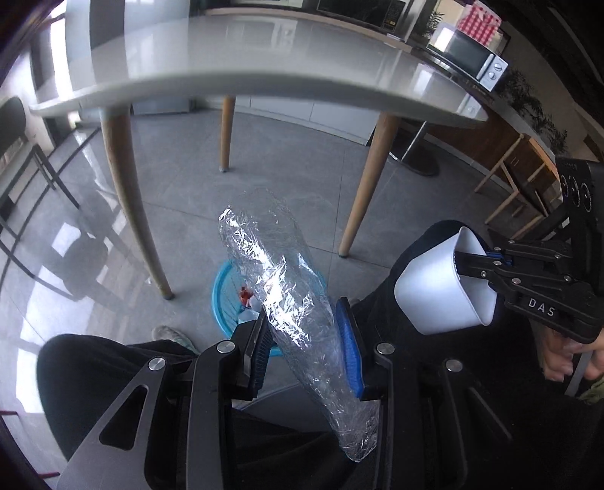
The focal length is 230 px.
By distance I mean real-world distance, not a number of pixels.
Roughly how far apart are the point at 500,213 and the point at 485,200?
0.202m

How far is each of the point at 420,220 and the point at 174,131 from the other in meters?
1.506

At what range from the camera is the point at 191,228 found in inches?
32.48

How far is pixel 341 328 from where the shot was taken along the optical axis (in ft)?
0.324

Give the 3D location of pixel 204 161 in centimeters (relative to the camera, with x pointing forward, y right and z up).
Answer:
(101.6, -50.1, 43.2)

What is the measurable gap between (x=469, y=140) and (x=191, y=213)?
2.182 metres

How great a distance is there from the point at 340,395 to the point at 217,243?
811mm

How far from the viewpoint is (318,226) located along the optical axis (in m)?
0.953

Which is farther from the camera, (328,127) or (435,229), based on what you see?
(328,127)

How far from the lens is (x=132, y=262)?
0.699 metres

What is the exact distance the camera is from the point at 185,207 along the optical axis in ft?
2.839

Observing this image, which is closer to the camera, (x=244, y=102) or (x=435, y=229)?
(x=435, y=229)

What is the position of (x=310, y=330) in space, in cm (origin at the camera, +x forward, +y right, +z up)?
(9.3, 0.2, -3.4)

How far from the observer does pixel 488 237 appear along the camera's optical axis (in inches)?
48.38

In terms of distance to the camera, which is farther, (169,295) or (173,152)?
(173,152)

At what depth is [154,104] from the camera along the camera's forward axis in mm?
1067

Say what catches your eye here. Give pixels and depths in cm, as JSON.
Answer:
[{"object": "blue basket", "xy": [220, 297], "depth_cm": 50.1}]

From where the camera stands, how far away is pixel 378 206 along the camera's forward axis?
109.5cm
